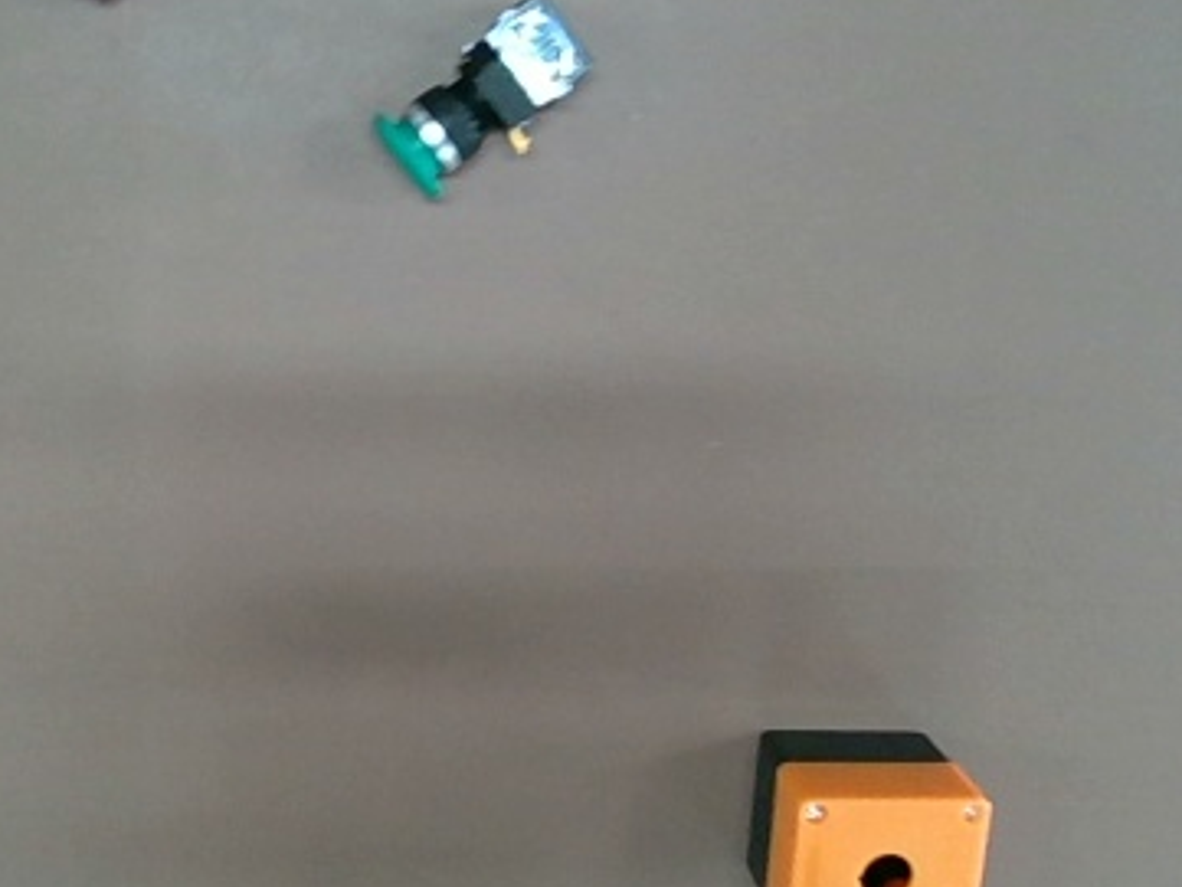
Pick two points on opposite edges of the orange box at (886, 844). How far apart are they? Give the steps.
True size ≈ 9.0 cm
Opposite edges: (757, 844), (987, 844)
Size in pixels = 987 - 757 = 230 px
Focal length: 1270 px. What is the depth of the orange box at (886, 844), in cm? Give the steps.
Depth = focal length * true size / size in pixels = 1270 * 9.0 / 230 = 49.7 cm
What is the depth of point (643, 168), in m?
0.49
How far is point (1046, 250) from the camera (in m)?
0.51
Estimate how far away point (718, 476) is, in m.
0.53
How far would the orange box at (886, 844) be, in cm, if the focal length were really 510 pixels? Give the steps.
Depth = focal length * true size / size in pixels = 510 * 9.0 / 230 = 20.0 cm
